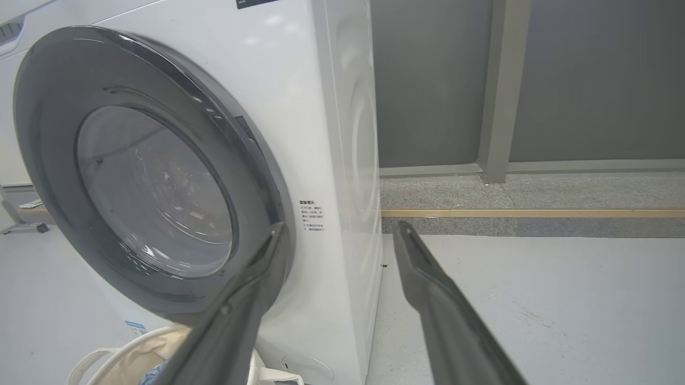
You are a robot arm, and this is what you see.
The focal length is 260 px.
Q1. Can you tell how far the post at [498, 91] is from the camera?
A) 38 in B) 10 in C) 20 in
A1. A

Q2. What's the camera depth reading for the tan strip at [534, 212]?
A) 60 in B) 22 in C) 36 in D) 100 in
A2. C

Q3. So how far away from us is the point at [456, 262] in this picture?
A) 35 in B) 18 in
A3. A

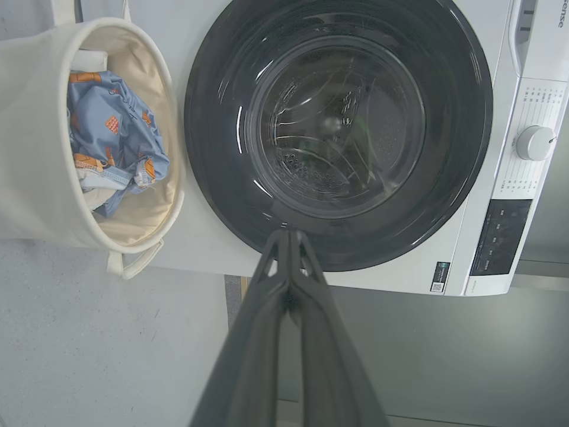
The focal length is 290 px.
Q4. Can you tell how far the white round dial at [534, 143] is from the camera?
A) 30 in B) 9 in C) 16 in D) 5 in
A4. C

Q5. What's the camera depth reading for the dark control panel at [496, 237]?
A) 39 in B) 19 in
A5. B

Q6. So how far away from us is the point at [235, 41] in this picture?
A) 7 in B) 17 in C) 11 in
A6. B

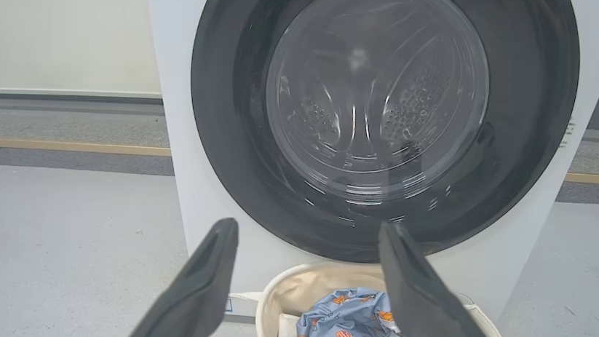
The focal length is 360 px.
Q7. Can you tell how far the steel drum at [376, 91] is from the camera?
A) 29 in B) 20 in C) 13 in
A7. B

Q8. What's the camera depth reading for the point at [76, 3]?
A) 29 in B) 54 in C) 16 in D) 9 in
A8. B

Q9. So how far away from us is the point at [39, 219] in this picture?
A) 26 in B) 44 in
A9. B

